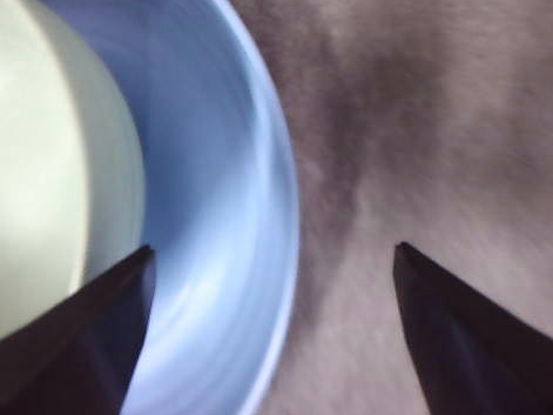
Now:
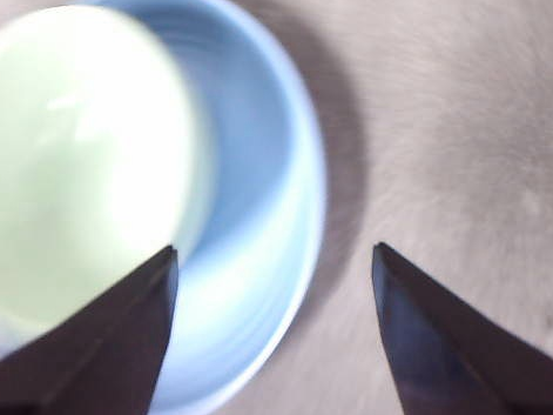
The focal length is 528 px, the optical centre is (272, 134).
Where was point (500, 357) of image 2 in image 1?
on the gripper
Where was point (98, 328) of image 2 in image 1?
on the gripper
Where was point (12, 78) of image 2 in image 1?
out of view
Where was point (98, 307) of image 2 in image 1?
on the gripper
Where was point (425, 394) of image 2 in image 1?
on the gripper
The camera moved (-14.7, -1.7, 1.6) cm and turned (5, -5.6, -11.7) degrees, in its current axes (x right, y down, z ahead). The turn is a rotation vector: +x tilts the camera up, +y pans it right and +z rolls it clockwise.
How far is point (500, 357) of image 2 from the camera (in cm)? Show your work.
Match in image 1: it moves with the camera, so can't triangulate
Estimated depth ~ 7.5 cm
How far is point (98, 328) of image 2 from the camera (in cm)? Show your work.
Match in image 1: it moves with the camera, so can't triangulate
Estimated depth ~ 8.5 cm
